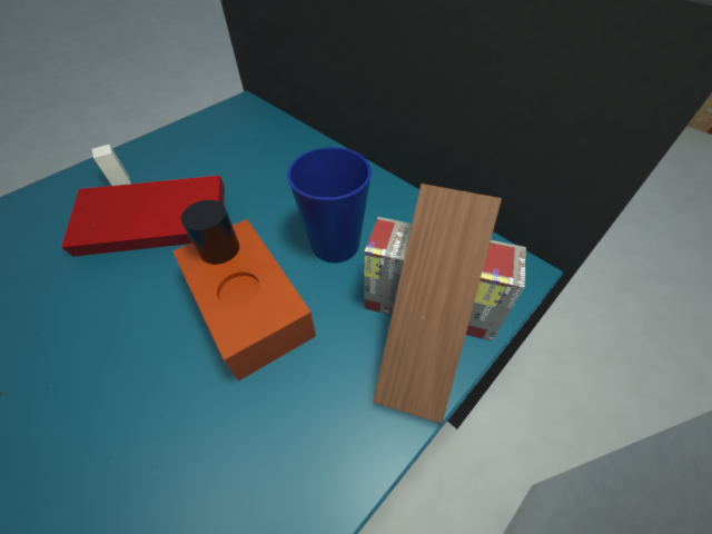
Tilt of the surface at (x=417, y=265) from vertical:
43 degrees
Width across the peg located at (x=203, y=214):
4.2 cm
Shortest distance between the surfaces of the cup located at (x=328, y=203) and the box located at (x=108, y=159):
28.3 cm
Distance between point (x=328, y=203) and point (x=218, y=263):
12.9 cm
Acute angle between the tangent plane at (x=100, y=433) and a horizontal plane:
0 degrees
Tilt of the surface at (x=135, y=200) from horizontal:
9 degrees
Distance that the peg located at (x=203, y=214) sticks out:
5.0 cm
